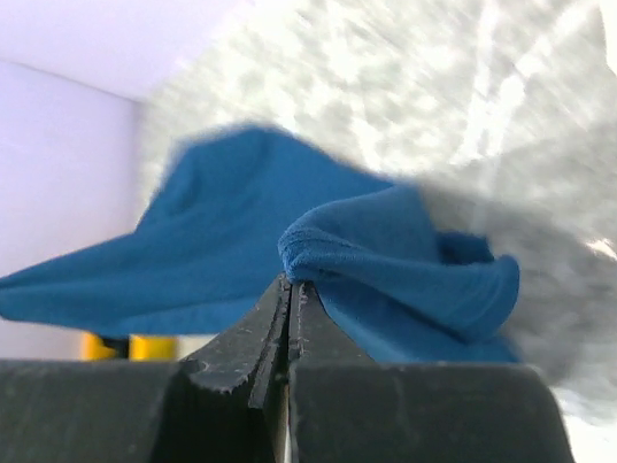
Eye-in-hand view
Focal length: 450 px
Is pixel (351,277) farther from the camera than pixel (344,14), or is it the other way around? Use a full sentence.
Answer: Measured from the camera, the farther of pixel (351,277) and pixel (344,14) is pixel (344,14).
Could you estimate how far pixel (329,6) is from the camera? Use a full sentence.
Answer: The distance between the camera and pixel (329,6) comes out to 51 cm.
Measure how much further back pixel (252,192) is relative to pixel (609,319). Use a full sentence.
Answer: From the camera, pixel (252,192) is more distant than pixel (609,319) by 23 cm.
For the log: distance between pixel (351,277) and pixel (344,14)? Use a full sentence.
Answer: The segment joining pixel (351,277) and pixel (344,14) has a length of 41 cm.
